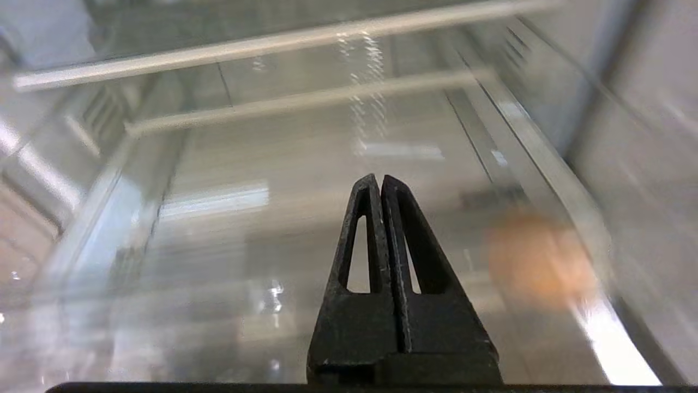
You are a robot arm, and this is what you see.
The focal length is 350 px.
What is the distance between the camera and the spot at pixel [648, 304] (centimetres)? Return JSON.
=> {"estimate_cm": 23.5}
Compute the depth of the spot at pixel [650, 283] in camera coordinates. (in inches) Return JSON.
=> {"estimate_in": 9.1}
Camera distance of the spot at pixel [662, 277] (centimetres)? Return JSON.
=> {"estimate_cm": 22.3}
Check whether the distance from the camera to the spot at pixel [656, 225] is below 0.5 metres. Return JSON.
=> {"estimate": true}
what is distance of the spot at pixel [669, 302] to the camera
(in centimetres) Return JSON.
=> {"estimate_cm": 22.0}
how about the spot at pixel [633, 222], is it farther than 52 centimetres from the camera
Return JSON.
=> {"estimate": false}
